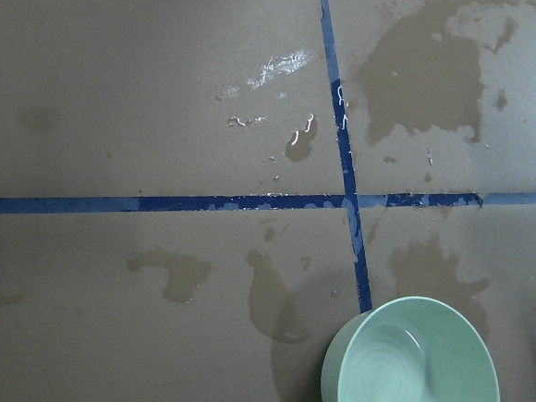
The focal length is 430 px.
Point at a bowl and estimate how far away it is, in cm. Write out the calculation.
Location: (420, 351)
Endpoints: (329, 349), (487, 349)
Size in pixels = 487 - 329 = 158 px
True size: about 10.7 cm
Distance from the camera = focal length * true size / size in pixels = 430 * 10.7 / 158 = 29.1 cm
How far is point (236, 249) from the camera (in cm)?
29.5
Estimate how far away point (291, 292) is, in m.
0.299
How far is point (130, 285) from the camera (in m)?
0.270
